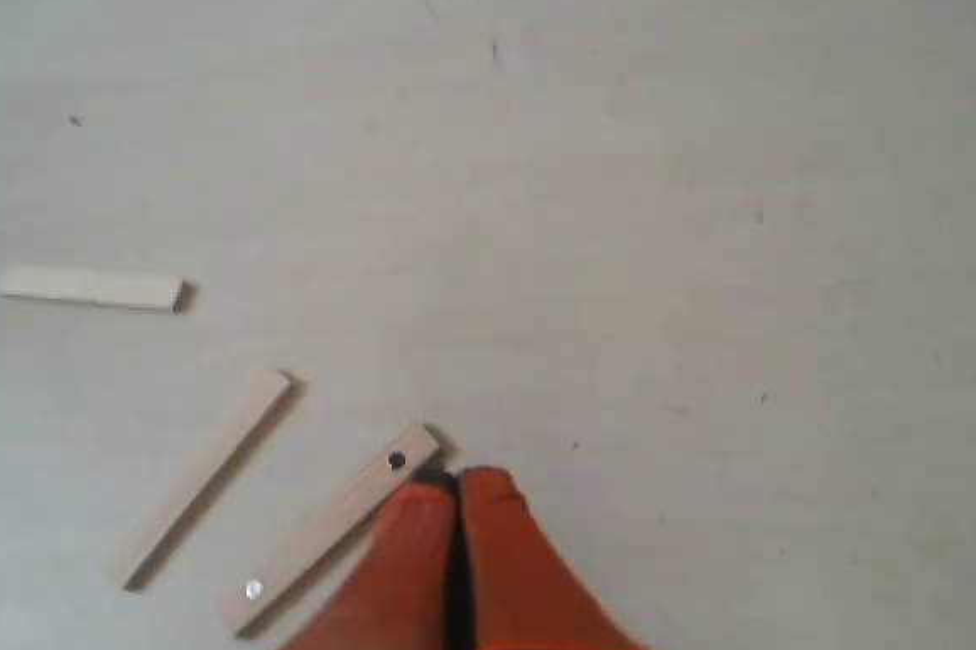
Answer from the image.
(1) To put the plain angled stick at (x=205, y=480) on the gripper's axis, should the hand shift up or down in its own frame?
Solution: Down.
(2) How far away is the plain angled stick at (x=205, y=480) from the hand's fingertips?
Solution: 27.7 cm.
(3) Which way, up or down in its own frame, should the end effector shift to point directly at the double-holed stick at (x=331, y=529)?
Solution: Down.
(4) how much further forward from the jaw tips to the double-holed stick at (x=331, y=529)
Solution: 18.9 cm.
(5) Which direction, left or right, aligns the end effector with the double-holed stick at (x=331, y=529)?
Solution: Left.
